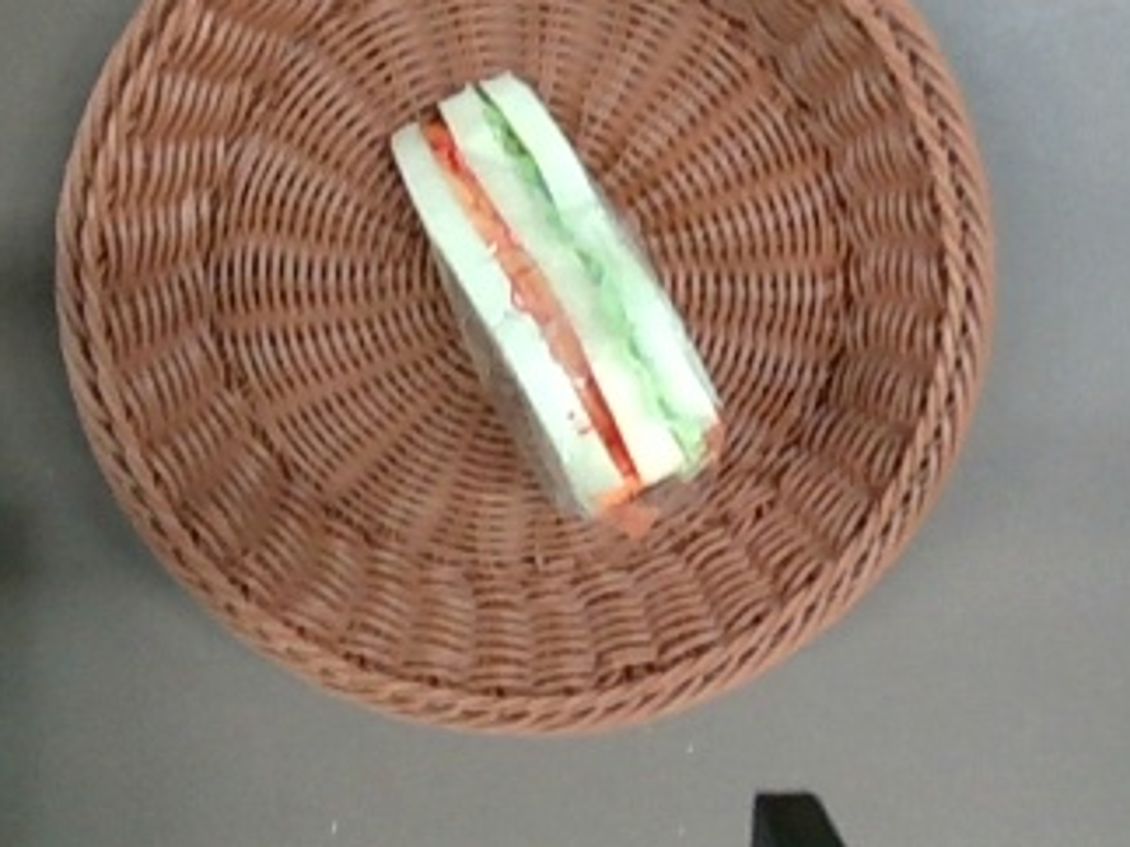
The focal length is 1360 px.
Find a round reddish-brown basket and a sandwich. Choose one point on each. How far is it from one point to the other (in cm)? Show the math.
Round reddish-brown basket: pixel (183, 372), depth ≈ 45.8 cm
Sandwich: pixel (554, 306), depth ≈ 38.6 cm
Gap across the image ≈ 12.7 cm
Depth gap = 45.8 - 38.6 = 7.2 cm
Straight-line distance = √(gap across the image² + depth gap²) = √(12.7² + 7.2²) = 14.6 cm
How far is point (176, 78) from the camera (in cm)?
42.0
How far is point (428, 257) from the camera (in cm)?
45.7
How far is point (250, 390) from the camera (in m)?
0.474
